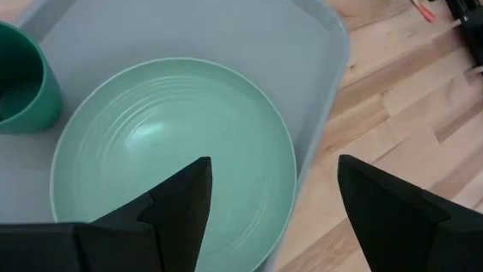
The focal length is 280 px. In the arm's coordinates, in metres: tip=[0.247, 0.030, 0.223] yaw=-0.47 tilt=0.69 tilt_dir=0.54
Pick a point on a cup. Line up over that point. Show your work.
Cup: at (6, 78)
Spot straight below the gripper: (176, 177)
Gap right in the picture ≈ -0.166 m
Gap up in the picture ≈ 0.090 m
Picture right, in the arm's axes = (cos(yaw), sin(yaw)) = (cos(-0.47), sin(-0.47)) = (0.892, -0.453)
Picture up, in the arm's axes = (-sin(yaw), cos(yaw)) = (0.453, 0.892)
Move = gap right × picture right + gap up × picture up = -0.166 × (0.892, -0.453) + 0.090 × (0.453, 0.892) = (-0.107, 0.155) m
New position = tip + move = (0.247, 0.030) + (-0.107, 0.155) = (0.140, 0.185) m
Length of the move = √((-0.107)² + 0.155²) = 0.188 m
Lined up before moving (within 0.02 m)? 0.188 ≥ 0.02, so no
